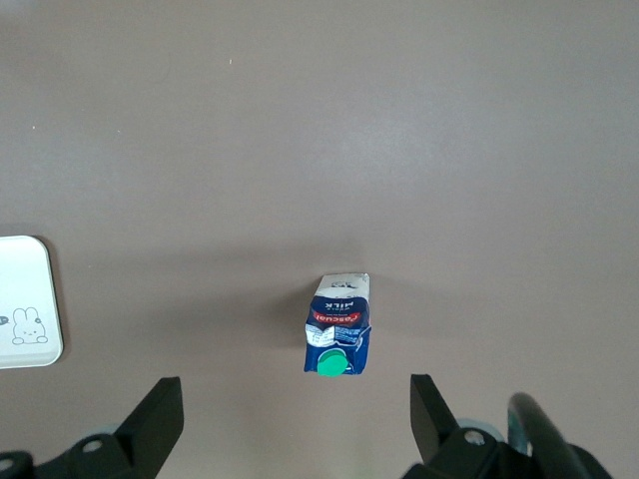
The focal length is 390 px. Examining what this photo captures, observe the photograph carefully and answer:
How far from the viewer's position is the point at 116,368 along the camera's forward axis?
642 millimetres

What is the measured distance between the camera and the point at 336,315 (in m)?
0.447

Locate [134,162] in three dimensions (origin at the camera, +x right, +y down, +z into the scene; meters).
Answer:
(-0.289, -0.122, 0.591)

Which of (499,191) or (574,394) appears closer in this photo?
(499,191)

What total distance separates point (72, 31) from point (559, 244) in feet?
2.635

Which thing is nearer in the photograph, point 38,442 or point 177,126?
point 177,126

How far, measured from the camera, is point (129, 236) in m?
0.608

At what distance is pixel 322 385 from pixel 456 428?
556mm

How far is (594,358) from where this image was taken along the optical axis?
62.0 centimetres

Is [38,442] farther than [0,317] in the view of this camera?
Yes

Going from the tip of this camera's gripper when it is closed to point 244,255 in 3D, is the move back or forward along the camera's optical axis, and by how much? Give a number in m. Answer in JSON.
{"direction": "forward", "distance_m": 0.444}

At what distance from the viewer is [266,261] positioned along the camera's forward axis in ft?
1.997

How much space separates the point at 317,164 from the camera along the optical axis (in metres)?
0.585

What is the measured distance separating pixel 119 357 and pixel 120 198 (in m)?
0.266

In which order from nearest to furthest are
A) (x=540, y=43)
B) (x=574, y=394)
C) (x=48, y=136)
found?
(x=540, y=43), (x=48, y=136), (x=574, y=394)

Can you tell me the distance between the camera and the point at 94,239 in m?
0.610

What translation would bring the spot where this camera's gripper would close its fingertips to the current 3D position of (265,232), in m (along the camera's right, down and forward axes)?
(-0.078, -0.074, 0.438)

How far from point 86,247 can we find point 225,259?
0.224 meters

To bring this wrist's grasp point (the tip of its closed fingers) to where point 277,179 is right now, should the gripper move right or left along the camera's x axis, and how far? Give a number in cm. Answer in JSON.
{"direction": "left", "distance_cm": 5.8}

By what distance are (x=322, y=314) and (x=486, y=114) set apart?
1.261ft

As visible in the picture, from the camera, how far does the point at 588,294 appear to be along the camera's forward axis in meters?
0.605

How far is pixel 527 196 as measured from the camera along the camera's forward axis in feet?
1.918

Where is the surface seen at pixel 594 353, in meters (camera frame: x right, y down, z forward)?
(0.441, 0.183, 0.619)

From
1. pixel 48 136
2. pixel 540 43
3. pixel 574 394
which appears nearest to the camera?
pixel 540 43

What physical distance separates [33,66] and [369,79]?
0.504m

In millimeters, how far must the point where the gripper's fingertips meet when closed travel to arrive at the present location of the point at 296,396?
518

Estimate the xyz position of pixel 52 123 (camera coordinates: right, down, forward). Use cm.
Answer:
(-41.3, -18.1, 58.6)
